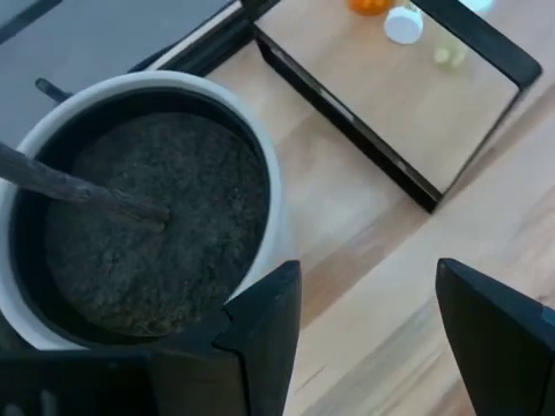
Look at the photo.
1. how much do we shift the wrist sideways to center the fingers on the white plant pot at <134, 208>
3.8 in to the left
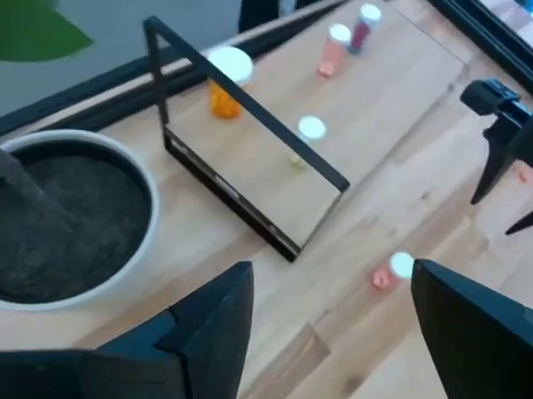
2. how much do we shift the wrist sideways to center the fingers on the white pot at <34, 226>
7.8 in to the left
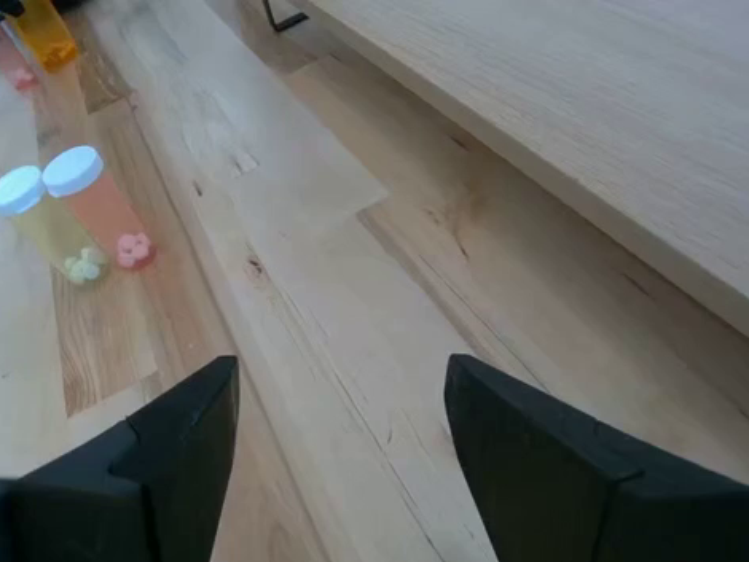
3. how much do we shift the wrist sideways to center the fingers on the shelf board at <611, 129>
3.7 in to the right
